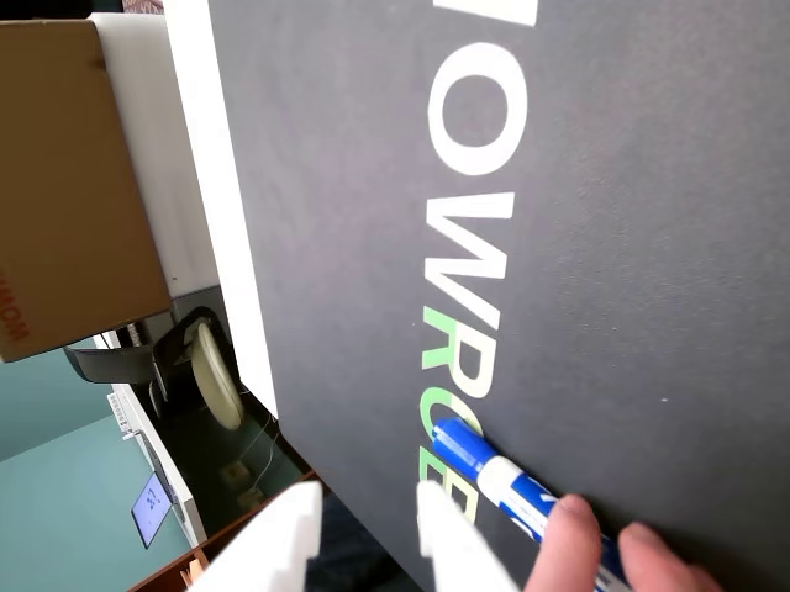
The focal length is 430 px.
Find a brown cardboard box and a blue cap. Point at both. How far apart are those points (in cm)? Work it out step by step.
Brown cardboard box: pixel (80, 271), depth ≈ 63.1 cm
Blue cap: pixel (459, 444), depth ≈ 18.6 cm
Gap across the image ≈ 49.9 cm
Depth gap = 63.1 − 18.6 = 44.5 cm
Straight-line distance = √(gap across the image² + depth gap²) = √(49.9² + 44.5²) = 66.9 cm
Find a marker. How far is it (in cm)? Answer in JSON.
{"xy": [509, 487], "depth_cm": 16.8}
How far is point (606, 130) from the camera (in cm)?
11.2
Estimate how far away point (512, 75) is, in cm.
12.6
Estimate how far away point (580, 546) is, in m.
0.135
